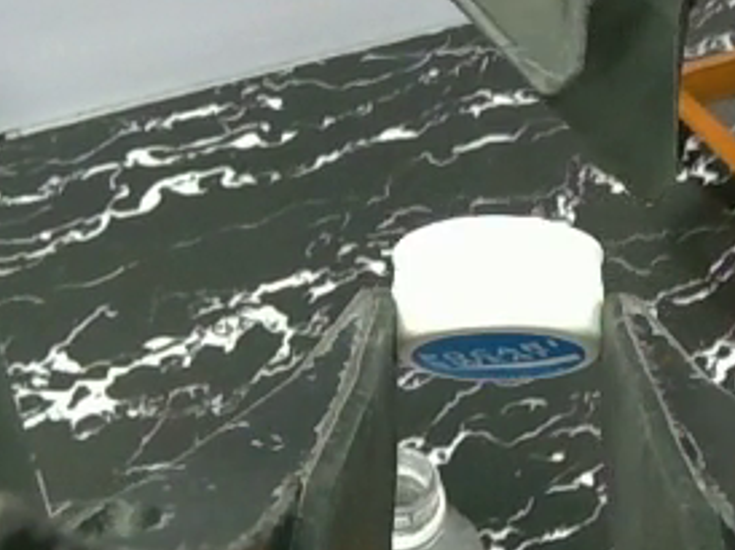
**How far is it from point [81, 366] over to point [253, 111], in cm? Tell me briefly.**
Measured in 3D, the distance from point [81, 366] to point [253, 111] is 25.5 centimeters.

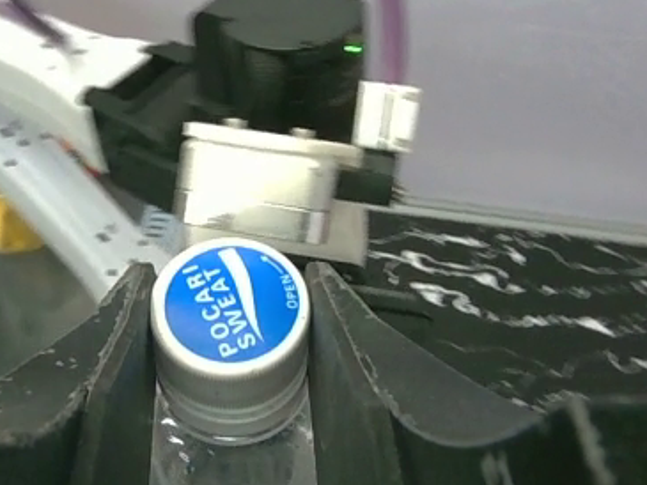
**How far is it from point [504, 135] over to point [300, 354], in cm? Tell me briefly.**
Measured in 3D, the distance from point [504, 135] to point [300, 354] is 71.7 centimeters.

